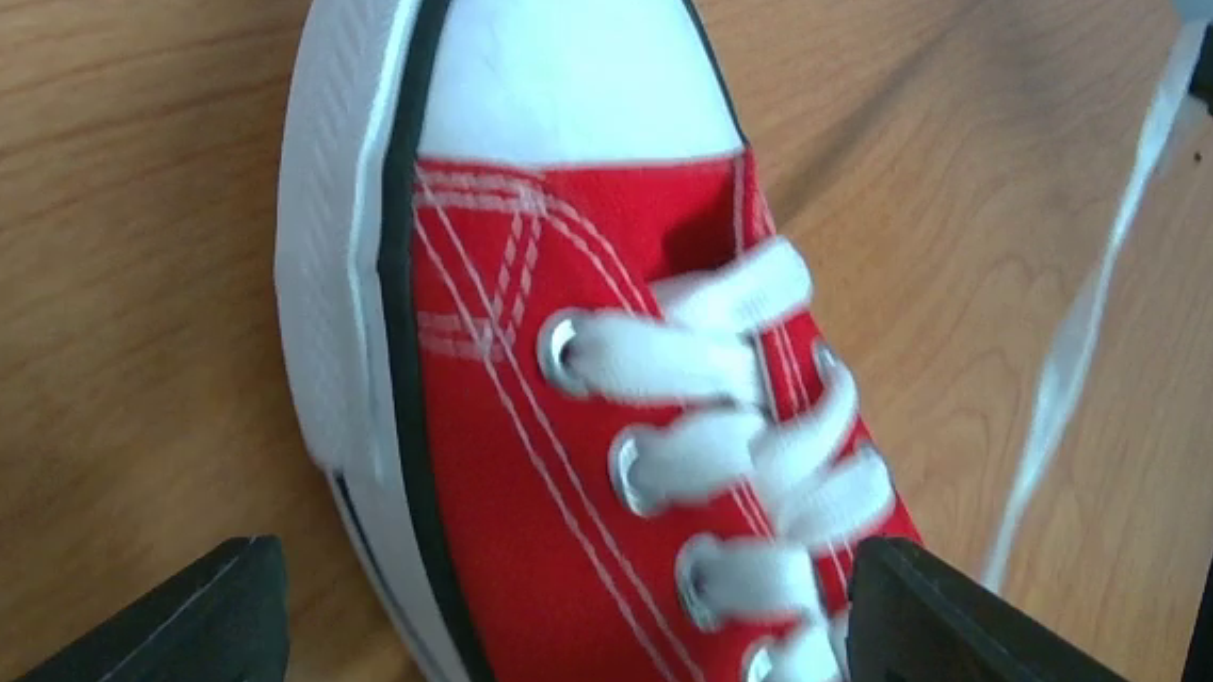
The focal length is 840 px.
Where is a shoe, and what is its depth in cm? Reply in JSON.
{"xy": [574, 397], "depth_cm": 9.8}
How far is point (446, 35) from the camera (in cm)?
10.1
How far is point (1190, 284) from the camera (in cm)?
38.5
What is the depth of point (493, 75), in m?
0.10
